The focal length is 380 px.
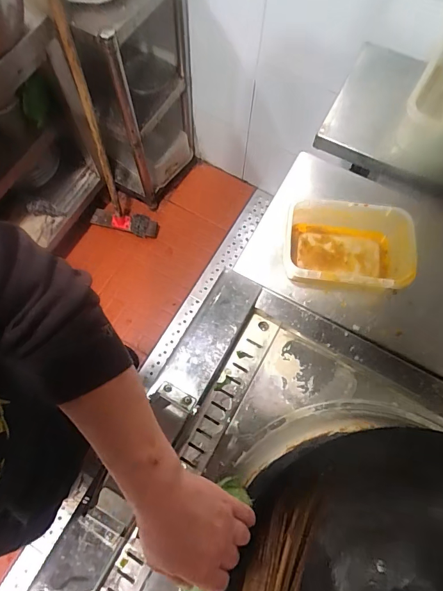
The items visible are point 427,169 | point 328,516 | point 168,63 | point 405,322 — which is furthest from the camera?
point 168,63

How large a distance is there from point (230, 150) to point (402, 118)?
34.06 inches

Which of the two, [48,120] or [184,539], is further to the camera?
[48,120]

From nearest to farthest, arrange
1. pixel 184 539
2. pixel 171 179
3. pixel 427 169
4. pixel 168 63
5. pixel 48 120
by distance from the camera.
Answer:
pixel 184 539
pixel 427 169
pixel 48 120
pixel 168 63
pixel 171 179

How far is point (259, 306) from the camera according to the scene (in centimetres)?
68.9

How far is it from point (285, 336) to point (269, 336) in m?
0.03

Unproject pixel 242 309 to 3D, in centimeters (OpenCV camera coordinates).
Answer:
(3.6, 2.5, 66.3)

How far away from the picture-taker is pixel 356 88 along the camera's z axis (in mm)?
866

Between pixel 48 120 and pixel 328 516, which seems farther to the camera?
pixel 48 120

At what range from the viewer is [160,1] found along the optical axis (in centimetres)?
99.9

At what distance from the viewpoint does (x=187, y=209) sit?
163.7cm

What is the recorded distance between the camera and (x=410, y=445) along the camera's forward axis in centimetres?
46.5

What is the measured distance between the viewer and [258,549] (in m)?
0.45

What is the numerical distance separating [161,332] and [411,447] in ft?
3.68

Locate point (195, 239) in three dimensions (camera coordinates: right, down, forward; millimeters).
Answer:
(-111, -239, 1607)

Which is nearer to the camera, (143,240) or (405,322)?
(405,322)

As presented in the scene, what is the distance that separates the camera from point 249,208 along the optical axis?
162.0cm

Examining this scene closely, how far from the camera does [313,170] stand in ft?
2.51

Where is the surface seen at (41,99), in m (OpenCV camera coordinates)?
(-0.512, -0.559, 1.052)

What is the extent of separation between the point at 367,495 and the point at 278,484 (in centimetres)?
14.2

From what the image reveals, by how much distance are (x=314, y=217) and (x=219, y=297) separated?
22.8 cm

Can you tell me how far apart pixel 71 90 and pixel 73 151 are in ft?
0.68

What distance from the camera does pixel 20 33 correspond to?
0.82 metres
